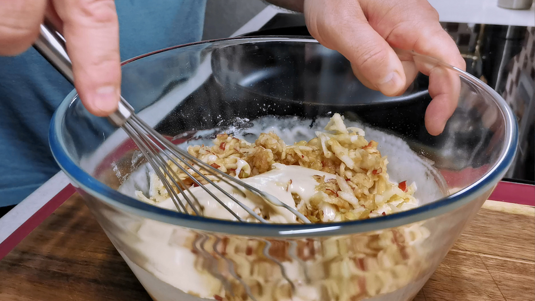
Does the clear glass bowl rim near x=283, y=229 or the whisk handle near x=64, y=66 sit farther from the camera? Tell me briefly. Farther: the whisk handle
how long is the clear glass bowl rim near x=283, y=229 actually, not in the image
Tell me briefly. around 20.5 cm
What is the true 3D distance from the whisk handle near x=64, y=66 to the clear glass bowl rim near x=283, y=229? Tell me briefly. approx 14.3 cm
